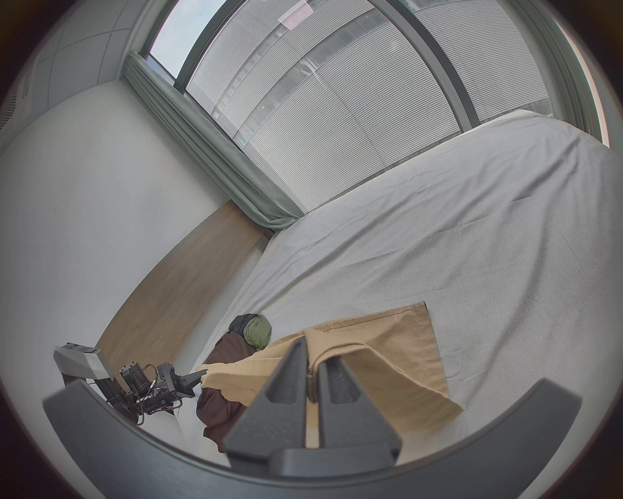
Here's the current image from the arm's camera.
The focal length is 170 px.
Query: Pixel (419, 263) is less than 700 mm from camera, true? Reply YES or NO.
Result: YES
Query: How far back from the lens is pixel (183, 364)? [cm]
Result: 68.2 cm
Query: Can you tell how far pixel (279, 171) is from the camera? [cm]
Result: 121.7 cm
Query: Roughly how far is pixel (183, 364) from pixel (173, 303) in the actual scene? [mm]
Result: 350 mm
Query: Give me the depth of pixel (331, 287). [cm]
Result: 48.4 cm
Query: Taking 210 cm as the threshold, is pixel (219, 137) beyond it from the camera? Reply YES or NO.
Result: NO
